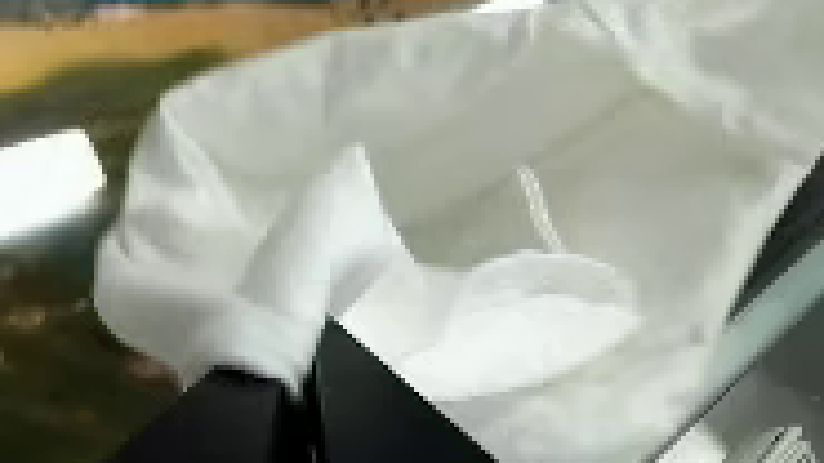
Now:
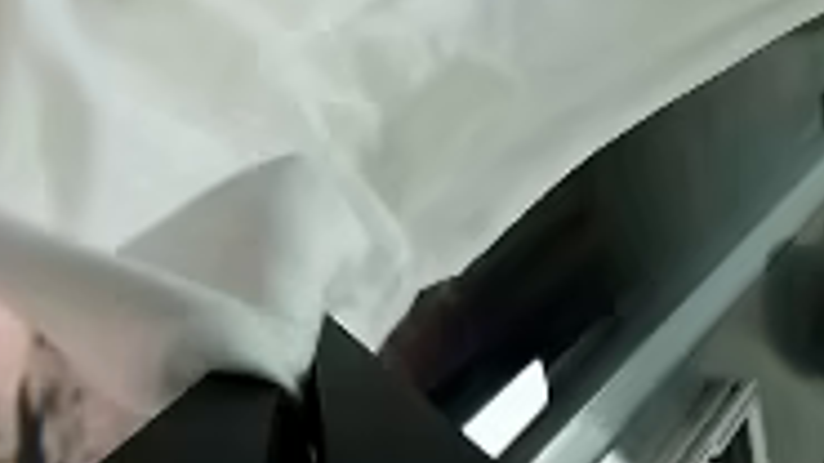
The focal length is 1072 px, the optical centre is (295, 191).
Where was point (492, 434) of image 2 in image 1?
out of view
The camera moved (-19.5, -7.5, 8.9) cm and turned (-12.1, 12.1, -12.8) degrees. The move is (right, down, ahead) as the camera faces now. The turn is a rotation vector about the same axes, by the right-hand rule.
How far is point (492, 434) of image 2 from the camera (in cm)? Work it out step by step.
Match in image 1: out of view, so can't triangulate
Estimated depth ≈ 58.0 cm
